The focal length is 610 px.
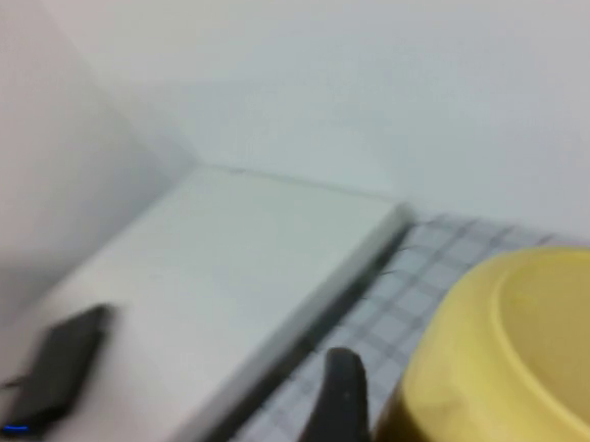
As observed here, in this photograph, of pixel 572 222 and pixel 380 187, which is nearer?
pixel 572 222

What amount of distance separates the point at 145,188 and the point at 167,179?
0.051m

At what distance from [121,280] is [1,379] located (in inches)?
8.57

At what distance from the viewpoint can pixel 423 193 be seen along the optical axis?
2.212 ft

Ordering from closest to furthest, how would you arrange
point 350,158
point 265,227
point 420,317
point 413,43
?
point 413,43
point 420,317
point 350,158
point 265,227

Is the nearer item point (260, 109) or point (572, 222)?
point (572, 222)

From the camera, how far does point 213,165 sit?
1.059 m

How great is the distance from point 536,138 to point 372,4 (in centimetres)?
17.2

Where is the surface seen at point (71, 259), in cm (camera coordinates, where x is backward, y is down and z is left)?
(-120.8, 7.6, 43.7)

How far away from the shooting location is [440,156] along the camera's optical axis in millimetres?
605

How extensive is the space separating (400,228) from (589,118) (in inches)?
12.02

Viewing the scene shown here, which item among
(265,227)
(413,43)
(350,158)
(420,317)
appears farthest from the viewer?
(265,227)

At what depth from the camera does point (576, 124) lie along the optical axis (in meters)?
0.464

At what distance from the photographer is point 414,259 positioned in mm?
687

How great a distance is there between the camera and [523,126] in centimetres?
50.0

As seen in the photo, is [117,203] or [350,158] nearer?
[350,158]

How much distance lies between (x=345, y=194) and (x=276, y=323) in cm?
21.0

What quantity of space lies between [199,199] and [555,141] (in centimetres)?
63.8

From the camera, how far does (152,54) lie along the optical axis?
0.858 m

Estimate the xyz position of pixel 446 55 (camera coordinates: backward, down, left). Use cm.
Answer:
(-49.8, -13.2, -12.1)

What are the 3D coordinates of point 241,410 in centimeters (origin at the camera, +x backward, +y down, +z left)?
(-65.7, 20.2, 5.7)

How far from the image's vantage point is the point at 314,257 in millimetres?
728

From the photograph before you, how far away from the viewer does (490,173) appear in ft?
1.883
